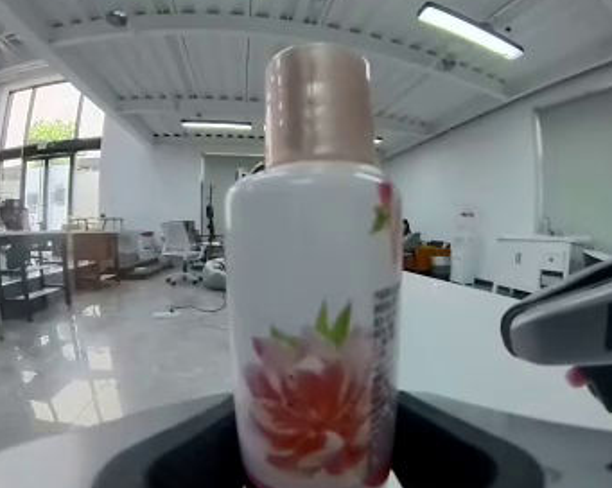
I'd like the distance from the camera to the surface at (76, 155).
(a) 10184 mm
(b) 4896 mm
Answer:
b
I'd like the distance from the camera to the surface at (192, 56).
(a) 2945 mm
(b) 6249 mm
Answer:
a
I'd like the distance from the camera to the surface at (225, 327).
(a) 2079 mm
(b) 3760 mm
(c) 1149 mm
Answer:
a
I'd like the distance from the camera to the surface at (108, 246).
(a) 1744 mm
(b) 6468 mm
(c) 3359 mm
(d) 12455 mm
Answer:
c
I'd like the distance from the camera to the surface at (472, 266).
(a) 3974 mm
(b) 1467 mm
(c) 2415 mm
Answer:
a
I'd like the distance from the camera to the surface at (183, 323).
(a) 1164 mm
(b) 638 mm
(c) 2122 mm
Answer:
c
